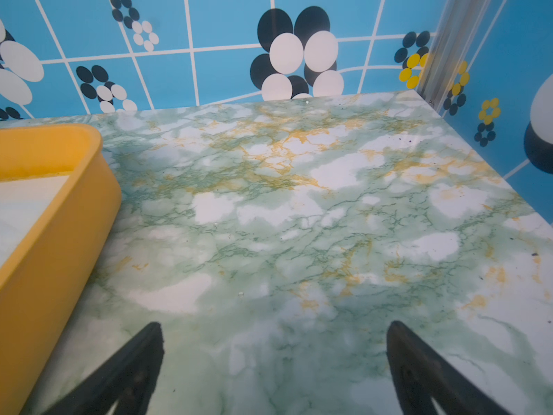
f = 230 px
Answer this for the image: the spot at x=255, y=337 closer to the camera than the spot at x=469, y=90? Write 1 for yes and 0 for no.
1
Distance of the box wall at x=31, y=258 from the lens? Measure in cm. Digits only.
12
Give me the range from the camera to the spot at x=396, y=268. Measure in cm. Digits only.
19
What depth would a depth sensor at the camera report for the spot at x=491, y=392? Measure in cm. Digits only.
14
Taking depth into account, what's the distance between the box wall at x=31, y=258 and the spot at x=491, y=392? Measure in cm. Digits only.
27
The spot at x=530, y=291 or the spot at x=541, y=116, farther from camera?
spot at x=541, y=116
